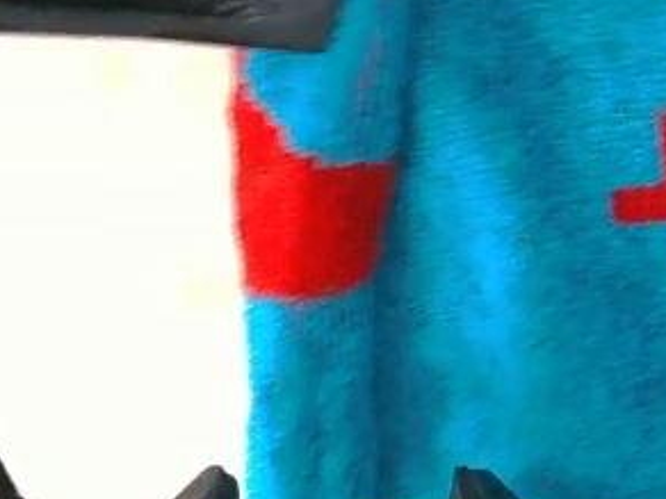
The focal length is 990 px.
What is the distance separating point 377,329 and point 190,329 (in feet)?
0.203

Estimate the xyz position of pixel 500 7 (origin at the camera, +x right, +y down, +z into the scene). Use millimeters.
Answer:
(24, -34, 145)

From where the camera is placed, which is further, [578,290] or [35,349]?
[35,349]

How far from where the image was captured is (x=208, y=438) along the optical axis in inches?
8.20

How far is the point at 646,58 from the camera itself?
0.138 m

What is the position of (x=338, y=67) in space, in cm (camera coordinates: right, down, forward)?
(0.1, -2.6, 14.4)

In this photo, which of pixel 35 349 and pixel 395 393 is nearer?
pixel 395 393

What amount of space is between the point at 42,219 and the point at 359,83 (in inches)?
4.12

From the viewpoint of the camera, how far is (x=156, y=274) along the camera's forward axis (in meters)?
0.208

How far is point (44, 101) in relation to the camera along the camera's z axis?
216 mm

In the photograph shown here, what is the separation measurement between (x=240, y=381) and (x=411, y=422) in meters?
0.053

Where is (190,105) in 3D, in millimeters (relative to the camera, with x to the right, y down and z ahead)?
(-27, -27, 196)

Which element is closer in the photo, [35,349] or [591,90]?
[591,90]

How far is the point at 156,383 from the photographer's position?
21.3cm

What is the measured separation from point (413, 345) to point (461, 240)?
19 millimetres

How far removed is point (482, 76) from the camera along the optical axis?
146mm

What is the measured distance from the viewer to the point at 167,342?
0.209 metres

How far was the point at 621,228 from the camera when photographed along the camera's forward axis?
142mm

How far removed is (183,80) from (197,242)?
0.032 meters

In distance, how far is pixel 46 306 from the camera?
226 millimetres

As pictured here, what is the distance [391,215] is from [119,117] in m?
0.077
